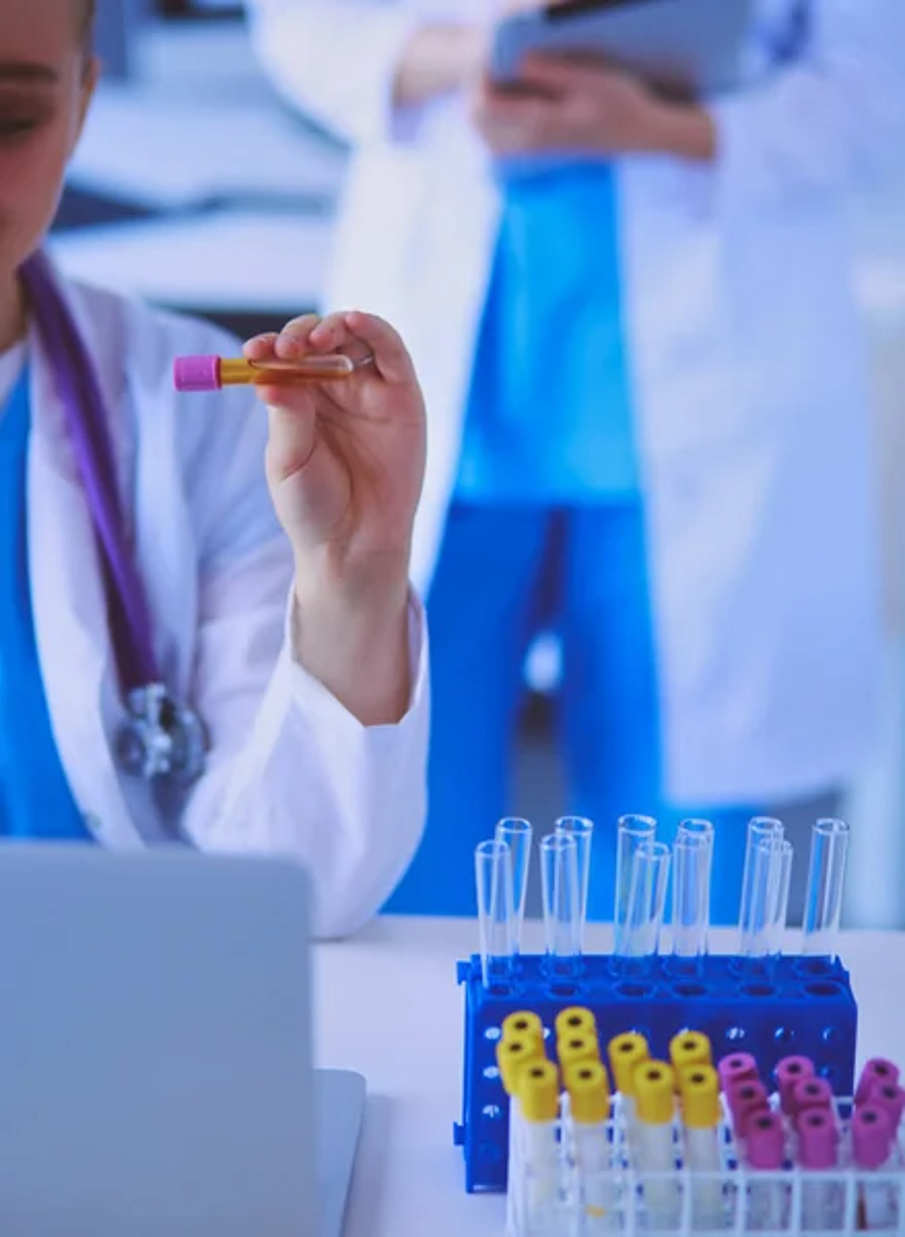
Operator: The purple stethoscope at (130,629) vs the empty test tube at (825,887), which is nearer the lens? Reply in plain English.
Robot: In this photo, of the purple stethoscope at (130,629) and the empty test tube at (825,887), the one closer to the camera is the empty test tube.
Operator: which is deeper the glass test tube at (495,910) or point (135,363)
Reply in plain English.
Robot: Of the glass test tube at (495,910) and point (135,363), the more distant from the viewpoint is point (135,363).
Operator: between point (281,372) and the test tube with yellow cap at (592,1143) which is further from camera
Reply in plain English.
Robot: Of the two, point (281,372) and the test tube with yellow cap at (592,1143), the farther is point (281,372).
Operator: How far back from the lens is point (13,308)? Reply in plain English.
Robot: Point (13,308) has a depth from the camera of 1.48 m.
Operator: Camera distance of point (726,974)? Reply in plain English.
Robot: Point (726,974) is at a depth of 1.16 m.
